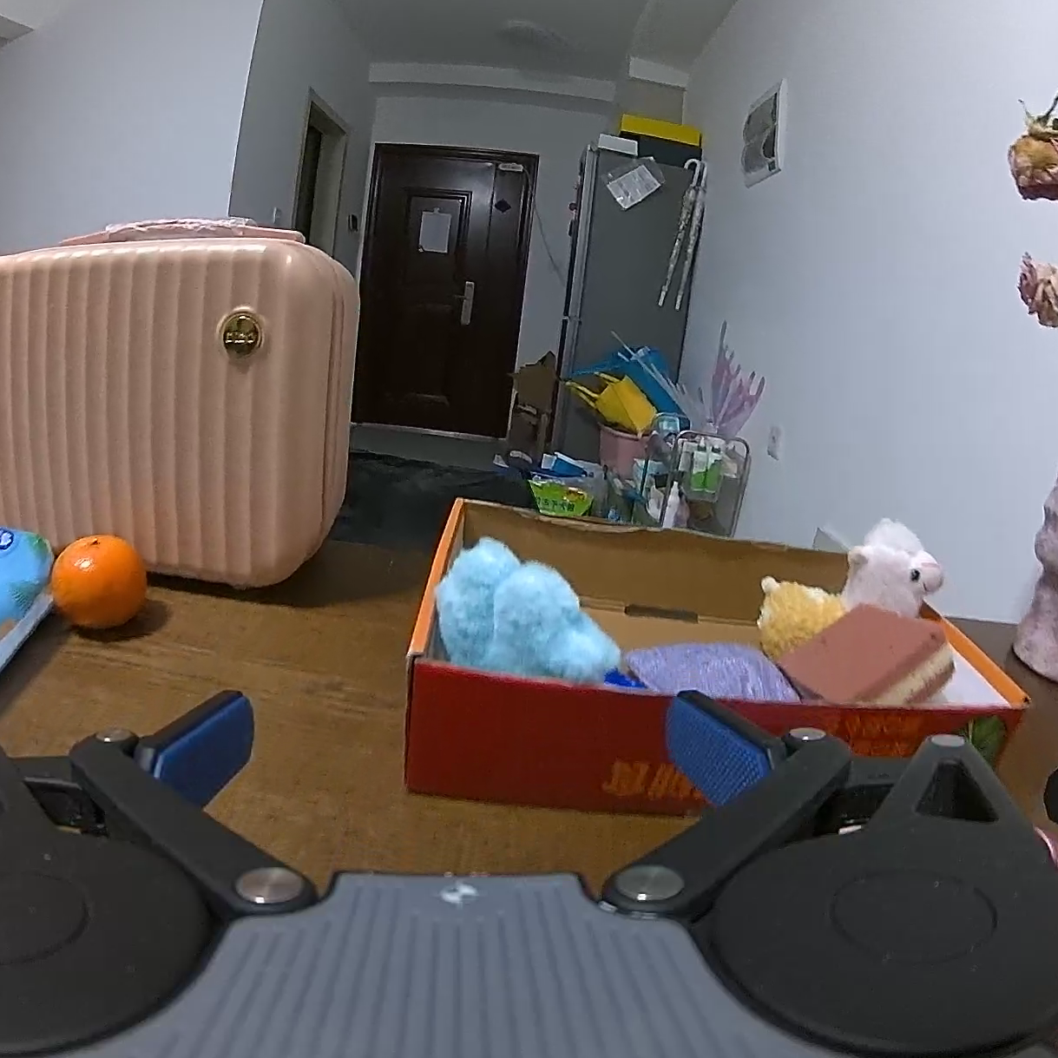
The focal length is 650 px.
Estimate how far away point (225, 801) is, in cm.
24.8
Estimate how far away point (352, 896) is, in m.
0.058
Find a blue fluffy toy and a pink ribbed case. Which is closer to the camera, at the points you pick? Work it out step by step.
Blue fluffy toy: pixel (506, 617), depth ≈ 25.1 cm
Pink ribbed case: pixel (106, 402), depth ≈ 37.4 cm
Comparison: 25.1 < 37.4
Closer: blue fluffy toy
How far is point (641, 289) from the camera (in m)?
2.694
